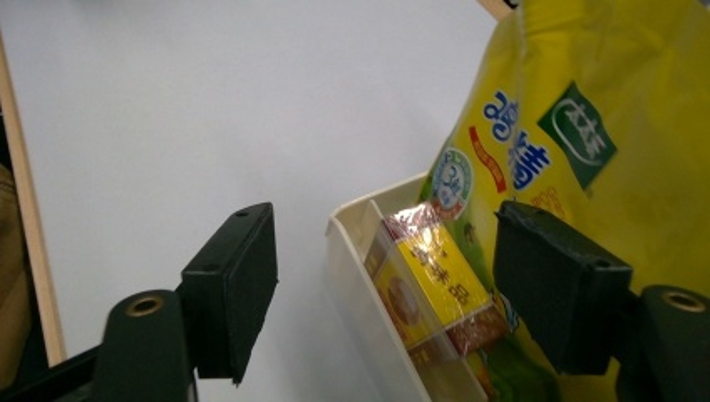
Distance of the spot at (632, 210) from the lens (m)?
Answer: 0.10
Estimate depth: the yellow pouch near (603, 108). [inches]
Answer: 4
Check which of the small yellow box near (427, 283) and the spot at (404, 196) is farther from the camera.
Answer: spot at (404, 196)
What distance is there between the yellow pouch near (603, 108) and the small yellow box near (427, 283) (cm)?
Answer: 8
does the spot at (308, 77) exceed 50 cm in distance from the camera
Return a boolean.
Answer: False
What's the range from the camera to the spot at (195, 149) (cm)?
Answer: 30
